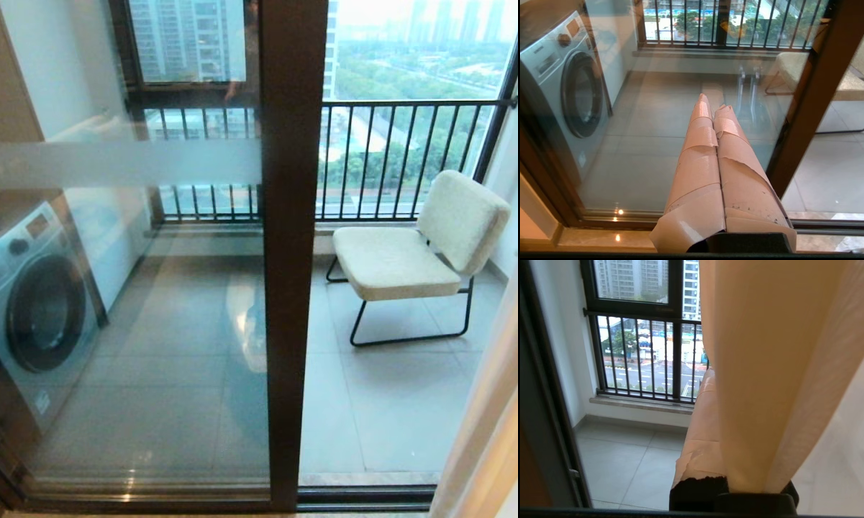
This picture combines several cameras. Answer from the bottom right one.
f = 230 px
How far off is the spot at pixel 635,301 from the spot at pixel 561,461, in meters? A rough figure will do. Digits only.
1.6
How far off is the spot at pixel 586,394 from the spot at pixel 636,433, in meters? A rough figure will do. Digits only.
0.6
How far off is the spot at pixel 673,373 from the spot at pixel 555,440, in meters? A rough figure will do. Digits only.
1.6
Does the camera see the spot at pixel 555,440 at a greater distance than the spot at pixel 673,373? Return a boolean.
False
